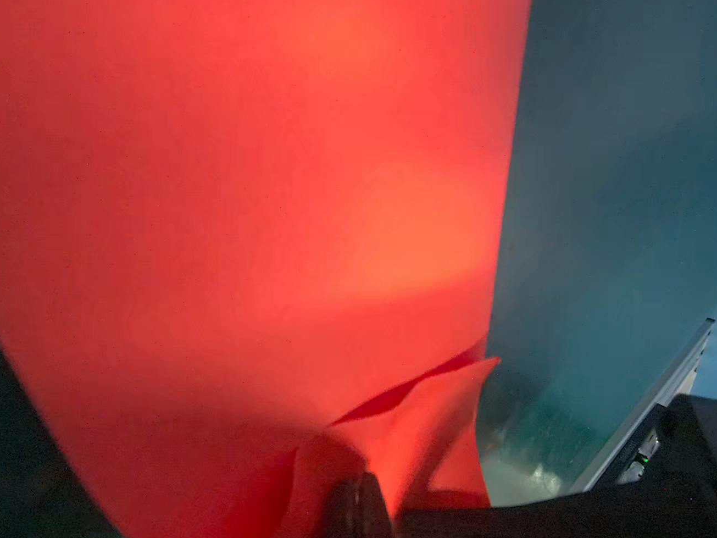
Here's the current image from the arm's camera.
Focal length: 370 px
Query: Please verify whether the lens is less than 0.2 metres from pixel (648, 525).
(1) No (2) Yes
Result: 2
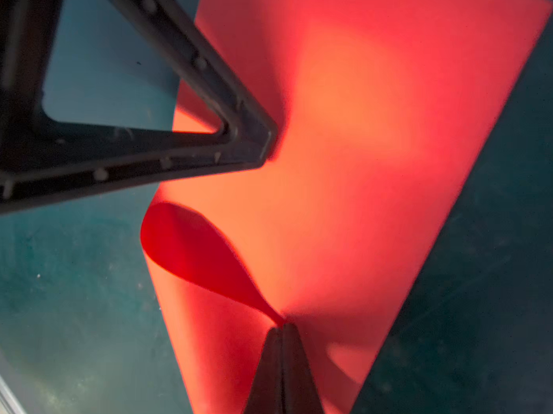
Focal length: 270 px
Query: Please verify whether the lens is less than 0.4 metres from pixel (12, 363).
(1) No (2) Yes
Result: 2
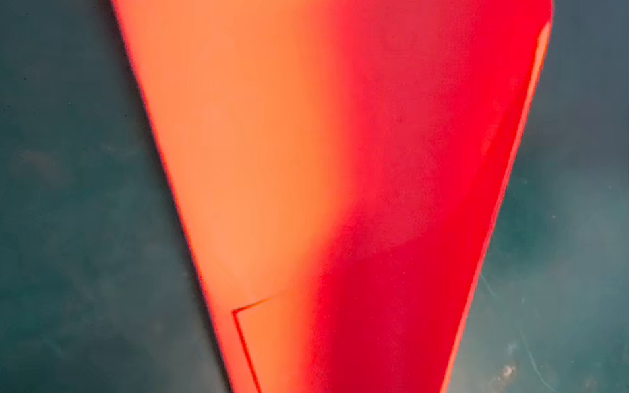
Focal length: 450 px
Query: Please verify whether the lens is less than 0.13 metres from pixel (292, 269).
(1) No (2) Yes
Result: 2
